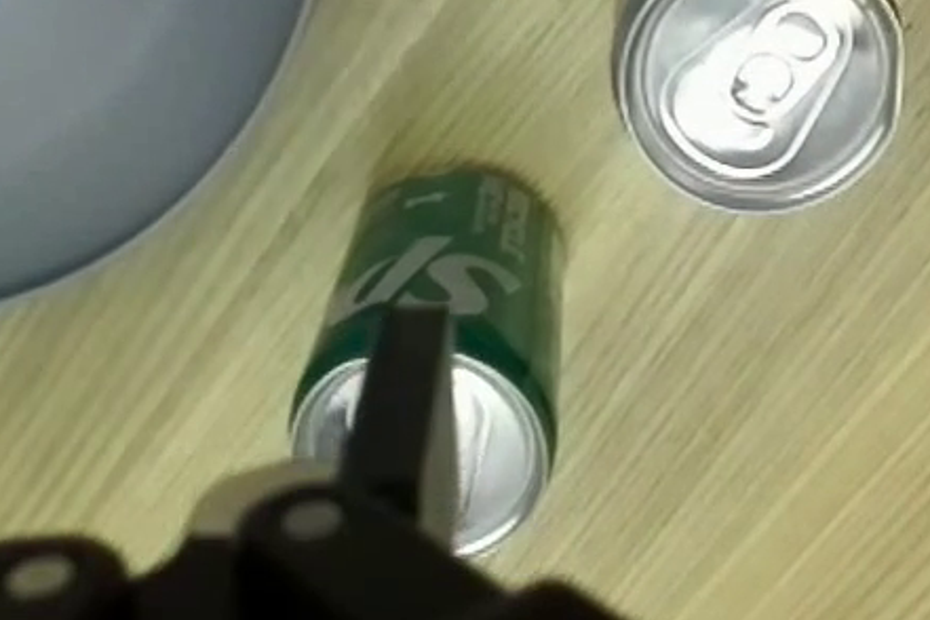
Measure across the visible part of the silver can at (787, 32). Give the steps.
True size ≈ 5.3 cm
Opposite edges: (618, 32), (901, 32)
Apparent size = 901 - 618 = 283 px
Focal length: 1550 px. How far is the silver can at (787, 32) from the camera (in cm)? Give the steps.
Depth = focal length · true size / apparent size = 1550 · 5.3 / 283 = 29.0 cm
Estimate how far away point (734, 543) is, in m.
0.454
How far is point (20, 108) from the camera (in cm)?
40.5
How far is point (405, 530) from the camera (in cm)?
11.5
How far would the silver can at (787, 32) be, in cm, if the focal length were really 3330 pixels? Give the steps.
Depth = focal length · true size / apparent size = 3330 · 5.3 / 283 = 62.4 cm
